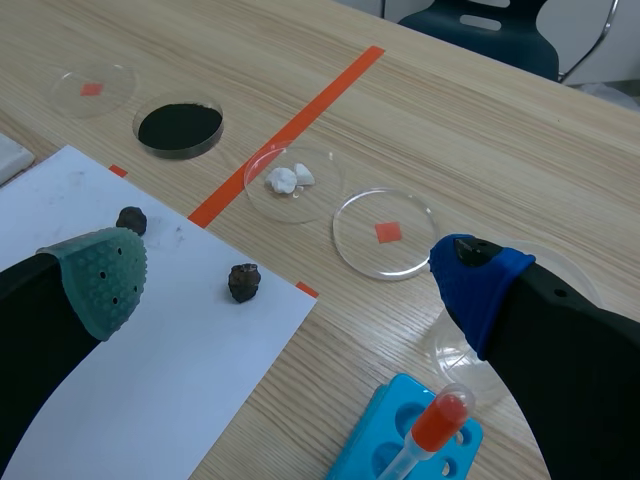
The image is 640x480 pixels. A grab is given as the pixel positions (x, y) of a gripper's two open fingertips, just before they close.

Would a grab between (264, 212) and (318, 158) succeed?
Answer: Yes

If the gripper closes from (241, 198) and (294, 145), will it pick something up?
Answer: No

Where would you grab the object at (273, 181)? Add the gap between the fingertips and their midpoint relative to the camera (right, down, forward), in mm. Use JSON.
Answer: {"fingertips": [[275, 166], [305, 197]], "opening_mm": 48, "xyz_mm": [-33, -52, 360]}

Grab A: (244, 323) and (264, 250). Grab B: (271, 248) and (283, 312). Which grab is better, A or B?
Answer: A

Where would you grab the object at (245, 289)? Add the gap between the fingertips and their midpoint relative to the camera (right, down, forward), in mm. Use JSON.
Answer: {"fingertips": [[217, 295], [274, 275]], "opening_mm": 46, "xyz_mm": [-62, 36, 302]}

